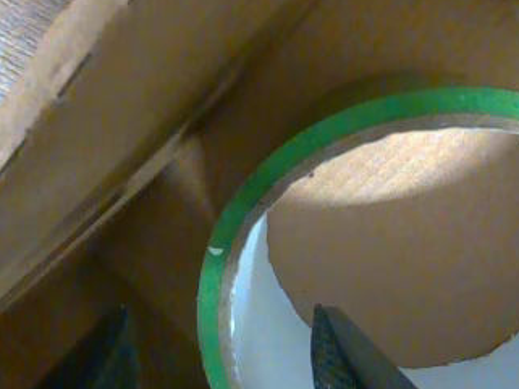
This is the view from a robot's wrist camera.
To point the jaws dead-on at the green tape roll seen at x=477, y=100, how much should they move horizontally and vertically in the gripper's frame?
Pointing the fingers straight at the green tape roll seen at x=477, y=100 calls for a shift of 4.0 centimetres to the right and 4.2 centimetres up.

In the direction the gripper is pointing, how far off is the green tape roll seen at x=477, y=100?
The along-axis distance from the fingertips to the green tape roll seen at x=477, y=100 works out to 0.7 centimetres.

